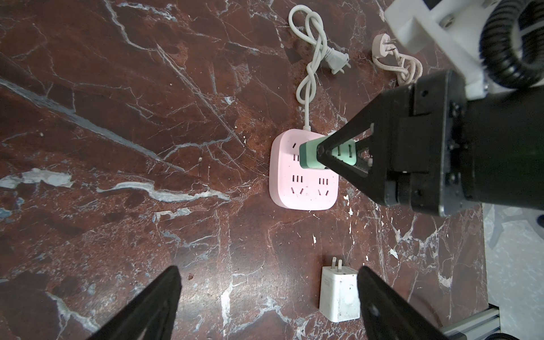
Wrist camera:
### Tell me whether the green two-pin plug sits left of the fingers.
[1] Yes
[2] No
[2]

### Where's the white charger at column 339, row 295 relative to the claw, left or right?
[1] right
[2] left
[1]

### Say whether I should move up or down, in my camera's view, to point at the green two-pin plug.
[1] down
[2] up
[2]

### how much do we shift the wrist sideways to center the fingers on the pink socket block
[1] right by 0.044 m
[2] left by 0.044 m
[1]

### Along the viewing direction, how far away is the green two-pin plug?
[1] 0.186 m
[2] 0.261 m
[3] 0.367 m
[1]

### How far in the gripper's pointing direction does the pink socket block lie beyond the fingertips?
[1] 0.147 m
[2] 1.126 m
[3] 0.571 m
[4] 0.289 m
[1]

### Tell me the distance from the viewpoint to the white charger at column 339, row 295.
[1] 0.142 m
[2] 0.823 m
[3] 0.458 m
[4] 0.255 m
[4]

